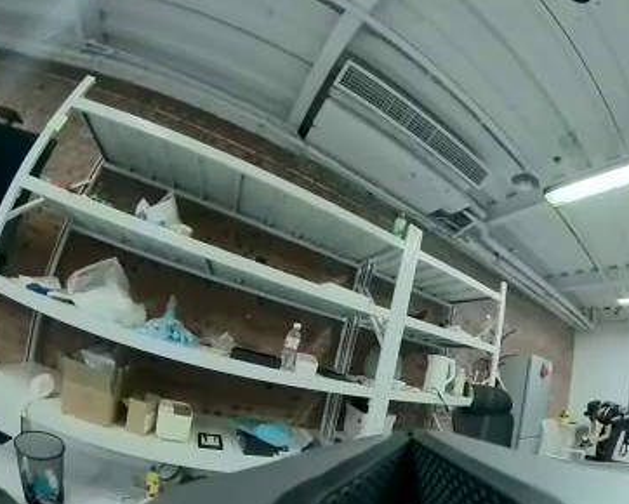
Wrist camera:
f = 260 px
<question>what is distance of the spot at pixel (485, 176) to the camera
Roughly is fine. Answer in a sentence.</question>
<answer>It's about 1.6 meters away.</answer>
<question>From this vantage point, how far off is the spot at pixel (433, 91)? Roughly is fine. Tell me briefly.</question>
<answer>Depth: 1.5 meters.</answer>
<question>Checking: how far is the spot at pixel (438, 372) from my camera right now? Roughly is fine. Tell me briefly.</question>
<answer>Around 1.4 meters.</answer>
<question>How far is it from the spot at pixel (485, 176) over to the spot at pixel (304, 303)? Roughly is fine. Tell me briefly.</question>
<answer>Estimated: 1.5 meters.</answer>
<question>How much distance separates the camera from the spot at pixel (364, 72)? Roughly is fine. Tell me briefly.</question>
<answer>Looks like 1.4 meters.</answer>
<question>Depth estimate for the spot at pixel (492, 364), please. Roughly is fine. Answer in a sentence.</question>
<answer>It's about 1.4 meters away.</answer>
